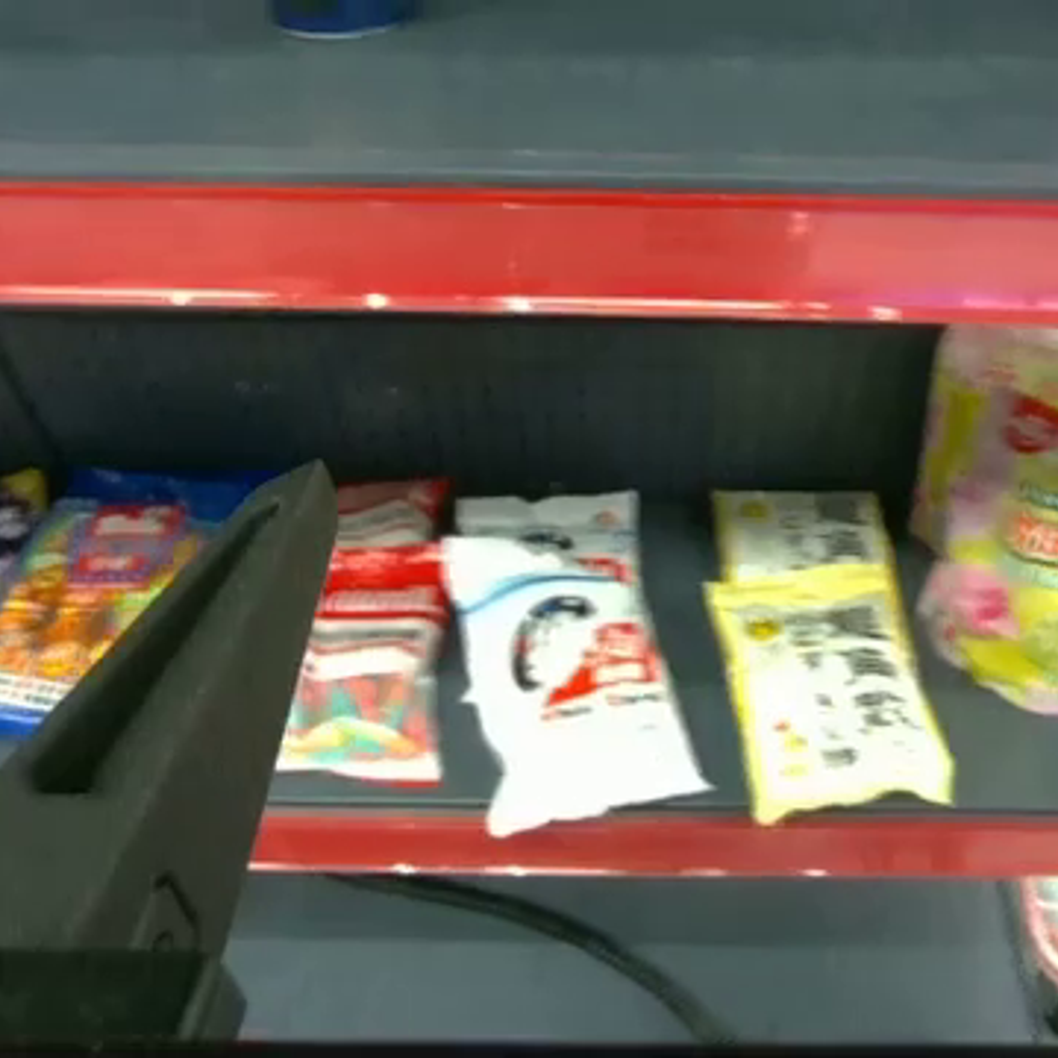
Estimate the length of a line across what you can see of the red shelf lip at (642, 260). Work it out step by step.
Real size ≈ 3.5 cm
Opposite edges: (642, 316), (644, 193)
Size in the image = √((644 − 642)² + (316 − 193)²) = 123 px
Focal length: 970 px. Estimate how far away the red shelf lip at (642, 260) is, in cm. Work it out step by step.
Depth = focal length × real size / size in the image = 970 × 3.5 / 123 = 27.6 cm
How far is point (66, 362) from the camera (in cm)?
64.1
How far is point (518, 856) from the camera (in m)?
0.53
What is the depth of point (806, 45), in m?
0.37
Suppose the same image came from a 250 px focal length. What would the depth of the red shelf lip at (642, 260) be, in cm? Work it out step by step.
Depth = focal length × real size / size in the image = 250 × 3.5 / 123 = 7.1 cm
